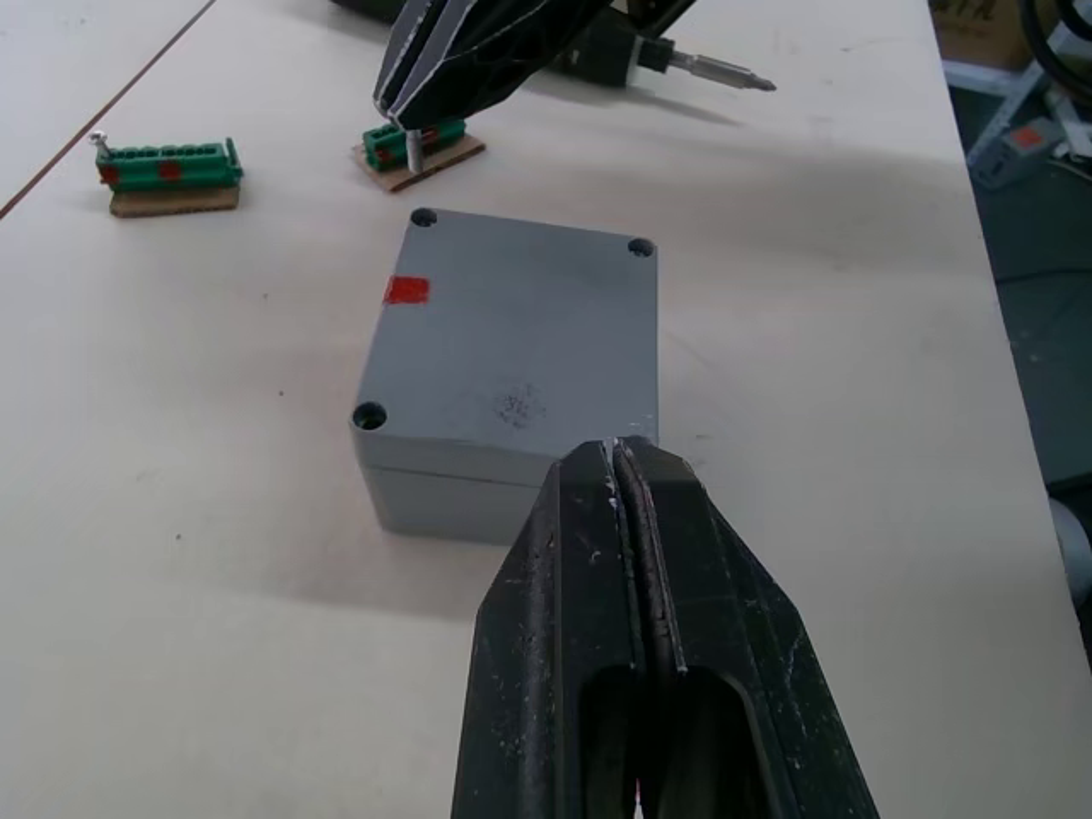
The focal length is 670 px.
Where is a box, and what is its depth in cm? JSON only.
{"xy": [514, 354], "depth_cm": 16.2}
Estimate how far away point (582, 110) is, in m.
0.319
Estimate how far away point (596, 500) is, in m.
0.076
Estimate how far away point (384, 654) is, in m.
0.176
